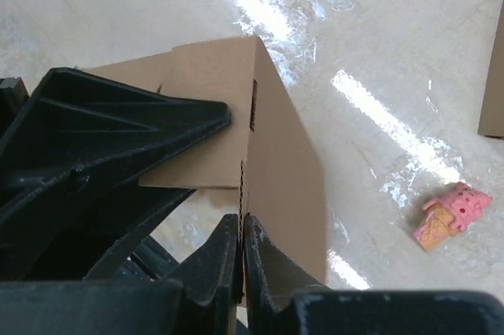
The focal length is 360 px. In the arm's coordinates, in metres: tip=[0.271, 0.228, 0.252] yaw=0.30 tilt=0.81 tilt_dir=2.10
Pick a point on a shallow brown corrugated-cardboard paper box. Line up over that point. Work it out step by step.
Shallow brown corrugated-cardboard paper box: at (262, 158)
Where the gripper would land: (248, 210)
Gap right in the picture ≈ 0.001 m
Gap up in the picture ≈ 0.023 m
Picture right, in the arm's axes = (cos(yaw), sin(yaw)) = (cos(0.30), sin(0.30)) = (0.955, 0.296)
Picture up, in the arm's axes = (-sin(yaw), cos(yaw)) = (-0.296, 0.955)
Move = gap right × picture right + gap up × picture up = 0.001 × (0.955, 0.296) + 0.023 × (-0.296, 0.955) = (-0.006, 0.022) m
Goal = tip + move = (0.271, 0.228) + (-0.006, 0.022) = (0.265, 0.250) m
Distance to move = √((-0.006)² + 0.022²) = 0.023 m
Lined up to begin with (within 0.02 m)? 0.023 ≥ 0.02, so no
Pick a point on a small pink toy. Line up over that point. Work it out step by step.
Small pink toy: at (452, 211)
Where the gripper would land: (248, 210)
Gap right in the picture ≈ 0.145 m
Gap up in the picture ≈ -0.031 m
Picture right, in the arm's axes = (cos(yaw), sin(yaw)) = (cos(0.30), sin(0.30)) = (0.955, 0.296)
Picture up, in the arm's axes = (-sin(yaw), cos(yaw)) = (-0.296, 0.955)
Move = gap right × picture right + gap up × picture up = 0.145 × (0.955, 0.296) + (-0.031) × (-0.296, 0.955) = (0.148, 0.013) m
Goal = tip + move = (0.271, 0.228) + (0.148, 0.013) = (0.419, 0.241) m
Distance to move = √(0.148² + 0.013²) = 0.149 m
Lined up to begin with (within 0.02 m)? 0.149 ≥ 0.02, so no
